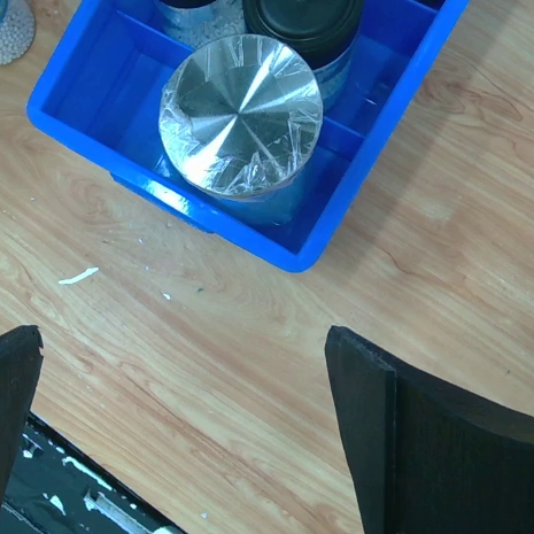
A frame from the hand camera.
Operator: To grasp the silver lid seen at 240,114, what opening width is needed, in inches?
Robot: I'd put it at 2.7 inches.
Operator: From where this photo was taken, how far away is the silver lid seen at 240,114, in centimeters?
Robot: Its depth is about 20.4 centimeters.
